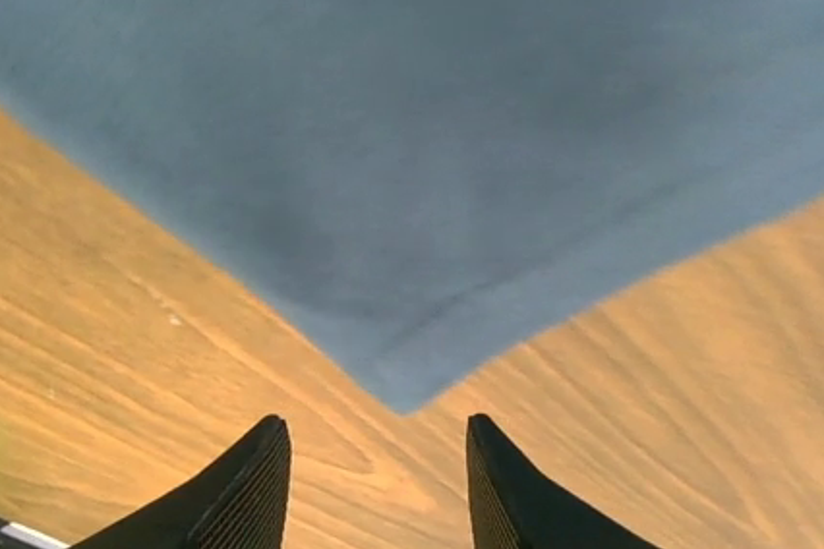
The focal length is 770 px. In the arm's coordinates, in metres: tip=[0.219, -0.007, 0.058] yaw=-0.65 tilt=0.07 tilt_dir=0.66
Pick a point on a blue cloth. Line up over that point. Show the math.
Blue cloth: pixel (440, 97)
Spot straight below the gripper: (376, 281)
Error right in the picture: about 0.013 m
Error up in the picture: about 0.047 m
Picture right, in the arm's axes = (cos(yaw), sin(yaw)) = (cos(-0.65), sin(-0.65)) = (0.796, -0.605)
Picture up, in the arm's axes = (-sin(yaw), cos(yaw)) = (0.605, 0.796)
Move = error right * picture right + error up * picture up = 0.013 * (0.796, -0.605) + 0.047 * (0.605, 0.796) = (0.039, 0.030) m
New position = tip + move = (0.219, -0.007) + (0.039, 0.030) = (0.258, 0.023) m
Distance to move = sqrt(0.039^2 + 0.030^2) = 0.049 m
Lined up before moving (within 0.02 m)? 0.049 >= 0.02, so no
